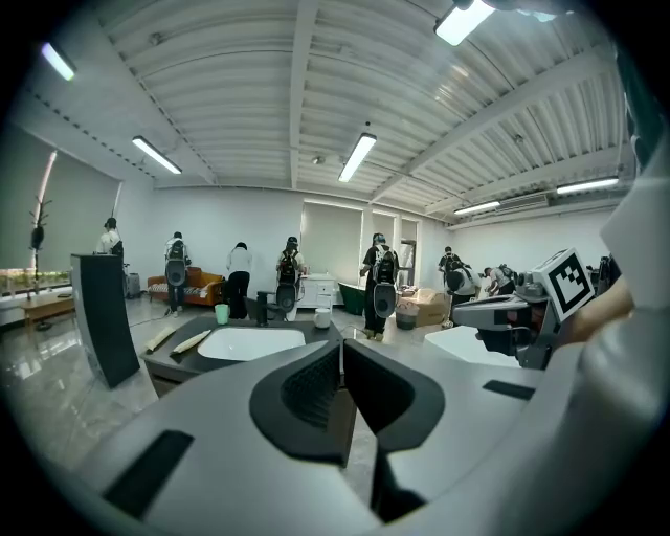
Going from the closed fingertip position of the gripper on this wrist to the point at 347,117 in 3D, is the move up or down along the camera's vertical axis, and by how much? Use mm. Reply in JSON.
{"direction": "up", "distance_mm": 1829}

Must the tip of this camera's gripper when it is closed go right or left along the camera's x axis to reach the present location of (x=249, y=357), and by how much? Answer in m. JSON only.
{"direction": "left", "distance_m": 0.380}

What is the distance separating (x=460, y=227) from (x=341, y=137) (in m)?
4.358

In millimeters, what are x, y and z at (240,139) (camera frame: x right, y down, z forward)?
(-1450, -1882, 1794)

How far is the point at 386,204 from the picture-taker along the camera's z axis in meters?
3.796

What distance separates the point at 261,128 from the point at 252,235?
84.31 inches

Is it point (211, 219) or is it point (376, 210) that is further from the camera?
point (376, 210)

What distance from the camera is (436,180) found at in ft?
8.636

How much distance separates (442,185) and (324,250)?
3.019 meters

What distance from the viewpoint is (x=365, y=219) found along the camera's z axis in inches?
155.51

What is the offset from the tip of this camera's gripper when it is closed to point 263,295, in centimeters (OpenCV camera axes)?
(-38.3, 10.9, 65.0)

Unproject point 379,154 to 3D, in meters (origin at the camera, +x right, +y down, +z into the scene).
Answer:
(0.686, -1.753, 2.175)

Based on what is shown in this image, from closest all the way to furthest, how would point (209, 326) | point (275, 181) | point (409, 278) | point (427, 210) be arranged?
point (209, 326) → point (275, 181) → point (427, 210) → point (409, 278)

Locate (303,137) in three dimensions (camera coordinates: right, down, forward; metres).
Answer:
(-0.478, -1.821, 1.887)

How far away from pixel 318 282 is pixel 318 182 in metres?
2.192

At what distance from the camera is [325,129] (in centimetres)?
171.7

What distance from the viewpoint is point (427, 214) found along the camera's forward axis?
400.7 centimetres

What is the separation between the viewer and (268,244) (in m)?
3.307

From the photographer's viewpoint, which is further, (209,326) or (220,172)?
(220,172)

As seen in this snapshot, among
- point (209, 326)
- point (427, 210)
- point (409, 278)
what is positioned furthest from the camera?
point (409, 278)

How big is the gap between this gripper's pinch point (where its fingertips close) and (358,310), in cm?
329.9

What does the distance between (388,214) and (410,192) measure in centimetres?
91.0

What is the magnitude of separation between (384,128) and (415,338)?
304.0cm

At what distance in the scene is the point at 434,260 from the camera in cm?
441.4

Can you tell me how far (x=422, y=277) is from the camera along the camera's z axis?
4.317 metres

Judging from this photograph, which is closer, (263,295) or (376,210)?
(263,295)

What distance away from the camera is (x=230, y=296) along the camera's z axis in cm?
224.6
